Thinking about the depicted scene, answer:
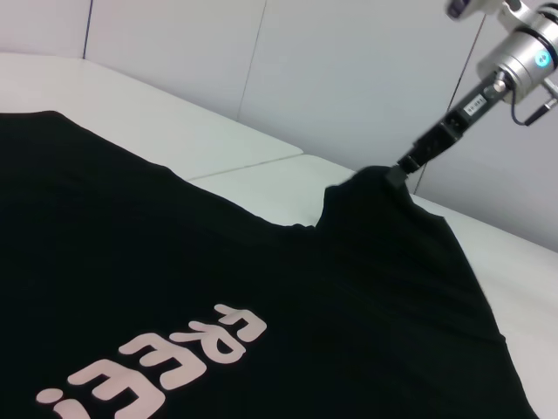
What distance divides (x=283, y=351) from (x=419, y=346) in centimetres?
11.8

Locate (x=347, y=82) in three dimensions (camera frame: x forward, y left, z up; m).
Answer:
(0.853, -0.119, 0.208)

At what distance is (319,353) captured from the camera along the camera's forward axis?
1.217ft

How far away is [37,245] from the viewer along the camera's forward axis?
0.41 metres

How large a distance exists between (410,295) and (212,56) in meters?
0.63

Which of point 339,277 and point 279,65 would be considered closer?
point 339,277

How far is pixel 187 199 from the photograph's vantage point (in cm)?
56.1

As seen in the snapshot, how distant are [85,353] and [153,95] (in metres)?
0.71

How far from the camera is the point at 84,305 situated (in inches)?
13.96

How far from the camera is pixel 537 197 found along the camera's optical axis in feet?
2.53

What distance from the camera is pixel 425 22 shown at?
78.4cm

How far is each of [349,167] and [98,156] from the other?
42.8cm

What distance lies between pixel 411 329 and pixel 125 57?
819 millimetres

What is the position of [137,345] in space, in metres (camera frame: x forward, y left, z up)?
(0.330, 0.084, -0.082)

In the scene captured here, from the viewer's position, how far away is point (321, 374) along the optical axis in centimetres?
34.9

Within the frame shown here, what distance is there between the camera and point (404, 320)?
44.4cm

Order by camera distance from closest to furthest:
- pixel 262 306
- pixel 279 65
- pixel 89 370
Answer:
pixel 89 370
pixel 262 306
pixel 279 65

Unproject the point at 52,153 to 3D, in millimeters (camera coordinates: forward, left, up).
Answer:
(578, 237, 64)

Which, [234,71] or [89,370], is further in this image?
[234,71]

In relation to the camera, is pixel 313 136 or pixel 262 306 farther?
pixel 313 136

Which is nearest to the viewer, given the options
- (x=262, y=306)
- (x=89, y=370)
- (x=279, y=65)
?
(x=89, y=370)

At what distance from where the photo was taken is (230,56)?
0.94 m

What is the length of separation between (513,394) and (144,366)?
0.27m
